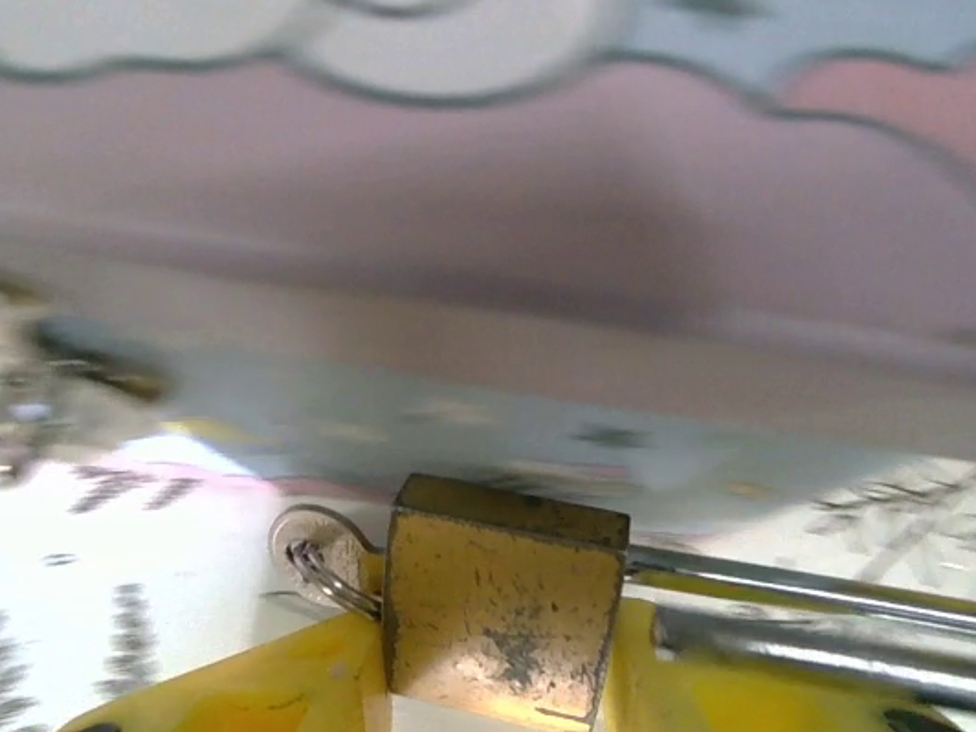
need width of the brass padlock
About 2.8 centimeters
What distance is the key from the camera at?
About 10.0 centimeters
what is distance of the brass padlock to the camera
About 8.3 centimeters
